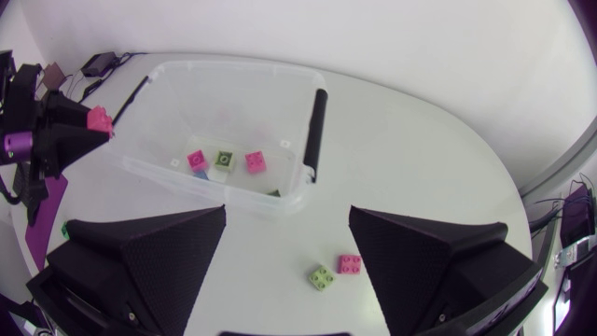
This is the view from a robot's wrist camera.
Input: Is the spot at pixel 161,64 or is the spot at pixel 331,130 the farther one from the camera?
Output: The spot at pixel 331,130 is the farther one.
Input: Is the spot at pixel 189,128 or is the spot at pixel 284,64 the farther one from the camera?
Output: The spot at pixel 284,64 is the farther one.
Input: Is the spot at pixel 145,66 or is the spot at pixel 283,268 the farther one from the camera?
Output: The spot at pixel 145,66 is the farther one.
